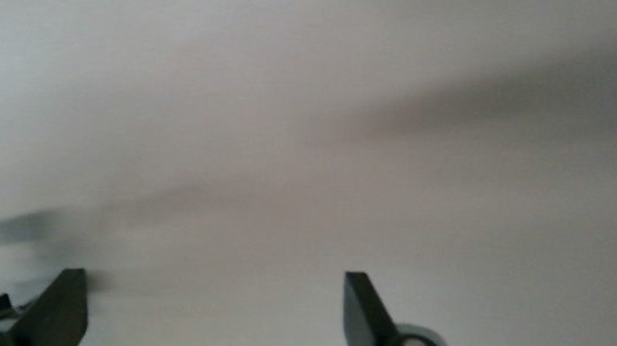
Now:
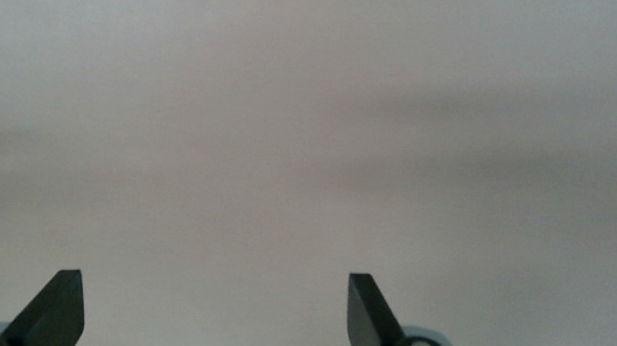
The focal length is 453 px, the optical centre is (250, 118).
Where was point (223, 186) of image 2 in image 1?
[547, 280]
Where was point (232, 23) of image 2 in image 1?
[552, 0]
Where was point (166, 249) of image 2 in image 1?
out of view
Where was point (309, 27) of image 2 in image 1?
out of view
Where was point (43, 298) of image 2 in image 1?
on the gripper
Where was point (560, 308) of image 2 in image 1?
out of view
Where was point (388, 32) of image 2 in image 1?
out of view
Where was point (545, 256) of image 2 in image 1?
out of view
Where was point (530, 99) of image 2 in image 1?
out of view
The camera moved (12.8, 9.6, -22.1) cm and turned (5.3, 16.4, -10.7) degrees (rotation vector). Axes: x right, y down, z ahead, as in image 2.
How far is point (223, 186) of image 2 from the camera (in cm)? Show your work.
Same point in image 1: (547, 280)
Lens distortion: small
With the camera's turn undone = (547, 280) rotated by (-5.3, -16.4, 10.7) degrees = (361, 343)
Parallax in y = 343 - 186 = 157 px
Pixels from centre = 343 - 118 = 225 px
Depth = (focal length * move down - pixels from centre * move ahead) / parallax = (453 * 9.6 - 225 * (-22.1)) / 157 = (4348.8 - (-4972.5)) / 157 = 9321.3 / 157 = 59.4 cm
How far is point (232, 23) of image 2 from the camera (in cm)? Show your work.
Same point in image 1: (552, 0)
Lens distortion: small
With the camera's turn undone = (552, 0) rotated by (-5.3, -16.4, 10.7) degrees = (399, 95)
Parallax in x = 399 - 232 = 167 px
Pixels from centre = 399 - 250 = 149 px
Depth = (focal length * move right - pixels from centre * move ahead) / parallax = (453 * 12.8 - 149 * (-22.1)) / 167 = (5798.4 - (-3292.9)) / 167 = 9091.3 / 167 = 54.4 cm
